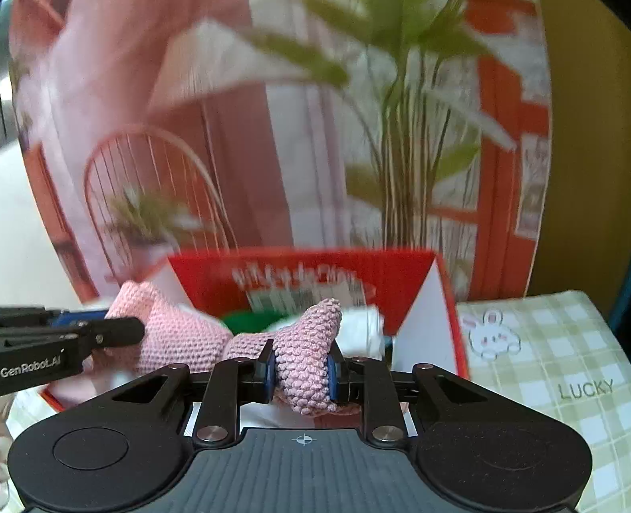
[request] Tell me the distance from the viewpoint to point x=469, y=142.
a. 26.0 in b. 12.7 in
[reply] b
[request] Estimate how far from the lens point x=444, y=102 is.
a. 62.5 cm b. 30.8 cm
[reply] b
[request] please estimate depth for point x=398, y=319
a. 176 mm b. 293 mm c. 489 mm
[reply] b
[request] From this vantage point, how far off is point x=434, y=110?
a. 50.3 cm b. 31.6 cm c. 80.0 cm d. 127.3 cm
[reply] b
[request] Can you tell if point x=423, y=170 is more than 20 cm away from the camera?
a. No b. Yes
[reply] b
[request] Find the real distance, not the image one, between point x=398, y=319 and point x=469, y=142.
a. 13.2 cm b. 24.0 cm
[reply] b
